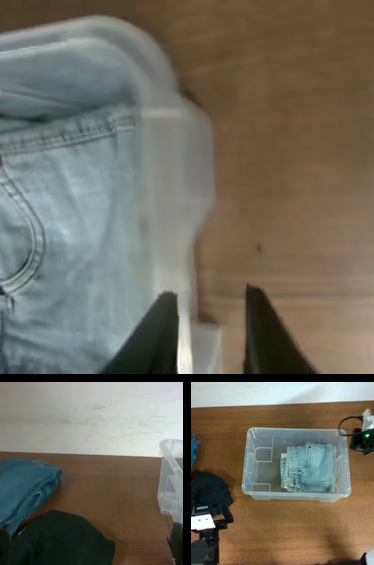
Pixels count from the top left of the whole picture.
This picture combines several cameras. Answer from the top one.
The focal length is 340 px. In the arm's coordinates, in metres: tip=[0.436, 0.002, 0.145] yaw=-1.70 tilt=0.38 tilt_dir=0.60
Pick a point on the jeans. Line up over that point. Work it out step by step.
Jeans: pixel (45, 230)
Spot straight below the gripper: (255, 204)
Gap right in the image ≈ -0.151 m
Gap up in the image ≈ -0.022 m
Image right, in the arm's axes = (cos(yaw), sin(yaw)) = (cos(-1.70), sin(-1.70)) = (-0.129, -0.992)
Image up, in the arm's axes = (-sin(yaw), cos(yaw)) = (0.992, -0.129)
Move = gap right × image right + gap up × image up = -0.151 × (-0.129, -0.992) + (-0.022) × (0.992, -0.129) = (-0.002, 0.153) m
Target = tip + move = (0.436, 0.002) + (-0.002, 0.153) = (0.434, 0.155) m
Distance to move = √((-0.002)² + 0.153²) = 0.153 m
Lined up already (within 0.02 m)? 0.153 ≥ 0.02, so no
